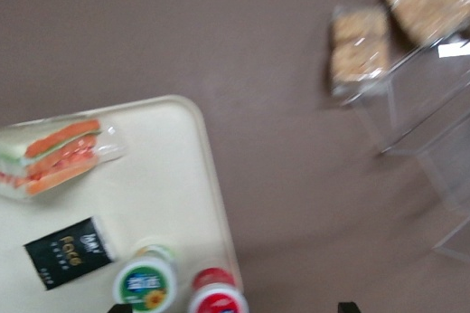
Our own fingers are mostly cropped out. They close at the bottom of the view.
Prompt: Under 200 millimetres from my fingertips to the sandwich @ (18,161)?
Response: no

